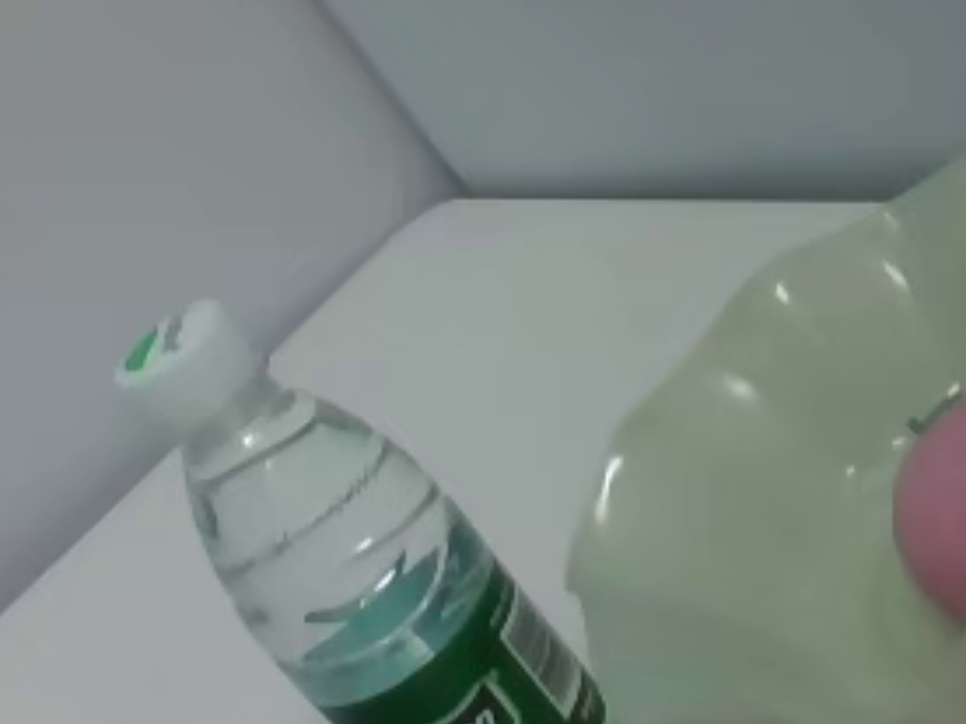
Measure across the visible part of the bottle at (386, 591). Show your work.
Actual span ≈ 5.6 cm
Edges: (291, 674), (466, 523)
Span in the image = sqrt((466 - 291)^2 + (674 - 523)^2) = 231 px
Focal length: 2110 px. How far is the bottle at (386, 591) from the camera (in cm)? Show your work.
Depth = focal length * actual span / span in the image = 2110 * 5.6 / 231 = 51.2 cm
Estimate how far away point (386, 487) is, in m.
0.51
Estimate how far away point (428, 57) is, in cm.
94.5
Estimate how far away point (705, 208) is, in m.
0.83
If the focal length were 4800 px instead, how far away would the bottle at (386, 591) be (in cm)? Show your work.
Depth = focal length * actual span / span in the image = 4800 * 5.6 / 231 = 116.4 cm
